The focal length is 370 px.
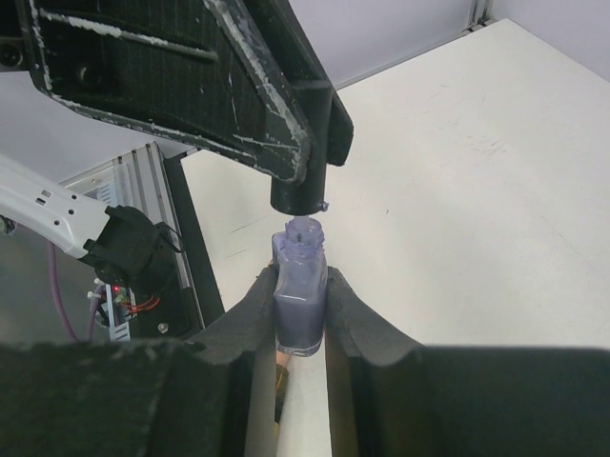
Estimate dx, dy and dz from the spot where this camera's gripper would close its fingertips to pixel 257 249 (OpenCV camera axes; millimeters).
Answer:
(-71, 7, 407)

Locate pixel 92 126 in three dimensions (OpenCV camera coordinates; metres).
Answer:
(-0.384, -0.193, 0.664)

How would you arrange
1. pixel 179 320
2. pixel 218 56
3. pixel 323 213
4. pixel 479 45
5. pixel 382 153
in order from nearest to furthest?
pixel 218 56 → pixel 179 320 → pixel 323 213 → pixel 382 153 → pixel 479 45

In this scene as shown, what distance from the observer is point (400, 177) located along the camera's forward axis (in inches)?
22.72

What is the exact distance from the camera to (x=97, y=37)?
0.10 m

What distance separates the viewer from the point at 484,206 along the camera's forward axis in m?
0.52

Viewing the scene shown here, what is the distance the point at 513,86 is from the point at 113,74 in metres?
0.70

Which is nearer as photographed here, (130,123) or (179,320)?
(130,123)

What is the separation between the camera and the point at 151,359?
3.3cm

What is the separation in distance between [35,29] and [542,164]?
61.3cm

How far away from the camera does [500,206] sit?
1.702ft

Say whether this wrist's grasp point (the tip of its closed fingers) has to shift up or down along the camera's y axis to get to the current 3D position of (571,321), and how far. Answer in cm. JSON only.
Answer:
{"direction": "down", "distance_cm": 8.4}

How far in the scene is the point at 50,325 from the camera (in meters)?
0.55

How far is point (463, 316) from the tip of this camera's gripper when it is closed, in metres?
0.37

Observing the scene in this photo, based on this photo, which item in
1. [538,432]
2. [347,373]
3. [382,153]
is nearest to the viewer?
[538,432]

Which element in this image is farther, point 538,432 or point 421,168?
point 421,168

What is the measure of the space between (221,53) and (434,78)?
689 millimetres

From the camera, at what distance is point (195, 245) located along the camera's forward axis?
58.6 centimetres

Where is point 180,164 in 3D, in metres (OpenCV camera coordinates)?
(-0.235, -0.129, 0.694)

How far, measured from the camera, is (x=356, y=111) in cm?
67.4

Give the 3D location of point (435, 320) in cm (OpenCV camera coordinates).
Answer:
(15.8, 10.7, 45.4)

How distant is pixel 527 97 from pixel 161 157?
66.5cm

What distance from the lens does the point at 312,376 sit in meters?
0.45

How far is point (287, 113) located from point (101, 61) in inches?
2.46

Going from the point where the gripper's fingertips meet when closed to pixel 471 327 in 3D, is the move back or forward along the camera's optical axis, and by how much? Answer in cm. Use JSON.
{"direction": "forward", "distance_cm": 29.2}

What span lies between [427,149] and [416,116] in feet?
0.26

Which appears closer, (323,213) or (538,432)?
(538,432)
